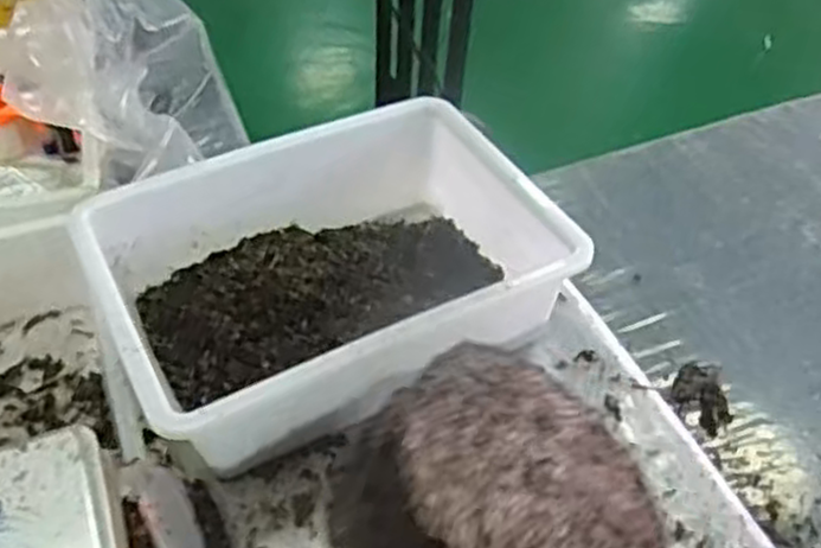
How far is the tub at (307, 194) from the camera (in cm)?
78.0
